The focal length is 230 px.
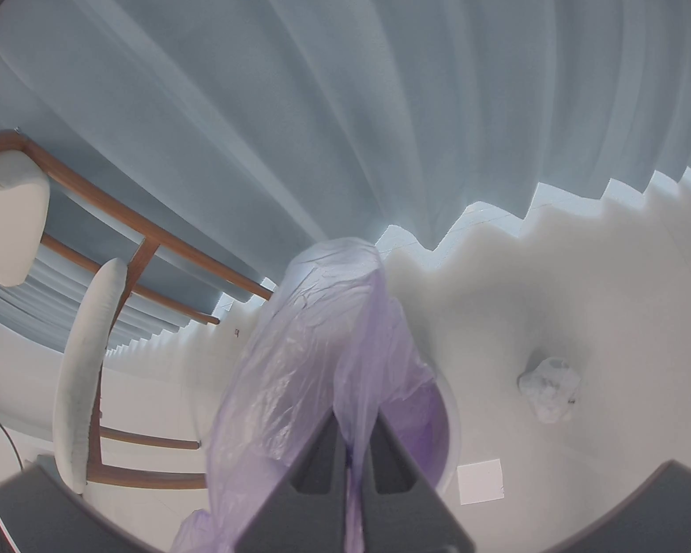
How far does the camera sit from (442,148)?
323mm

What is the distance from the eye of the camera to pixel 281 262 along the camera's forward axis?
1.789 ft

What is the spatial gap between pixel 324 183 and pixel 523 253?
17.13 inches

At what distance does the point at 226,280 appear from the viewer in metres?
0.470

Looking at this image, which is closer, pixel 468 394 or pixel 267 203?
pixel 468 394

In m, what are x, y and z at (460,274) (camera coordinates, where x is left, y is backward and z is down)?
(-0.248, -0.462, -0.007)

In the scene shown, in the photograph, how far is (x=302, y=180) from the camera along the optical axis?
1.164 ft

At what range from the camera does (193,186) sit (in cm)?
34.5

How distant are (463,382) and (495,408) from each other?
3.02 inches

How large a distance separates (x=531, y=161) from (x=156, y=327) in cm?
137.0

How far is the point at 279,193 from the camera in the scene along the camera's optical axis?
14.12 inches

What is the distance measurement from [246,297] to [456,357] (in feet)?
1.622

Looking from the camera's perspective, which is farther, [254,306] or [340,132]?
[254,306]

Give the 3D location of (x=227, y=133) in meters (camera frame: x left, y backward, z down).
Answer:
(0.157, -0.258, -0.191)

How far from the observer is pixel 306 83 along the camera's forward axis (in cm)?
27.3

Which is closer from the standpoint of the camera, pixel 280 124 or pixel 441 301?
pixel 280 124

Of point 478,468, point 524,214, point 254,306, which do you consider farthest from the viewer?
point 254,306

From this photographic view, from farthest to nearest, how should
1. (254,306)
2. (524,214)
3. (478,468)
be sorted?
1. (254,306)
2. (524,214)
3. (478,468)

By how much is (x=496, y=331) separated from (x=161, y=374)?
1.258 meters

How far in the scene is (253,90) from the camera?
0.793 feet

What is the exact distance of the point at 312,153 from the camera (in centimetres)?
34.3

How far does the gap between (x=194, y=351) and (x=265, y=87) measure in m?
0.880

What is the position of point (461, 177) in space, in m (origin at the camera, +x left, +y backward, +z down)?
(-0.231, -0.408, -0.201)
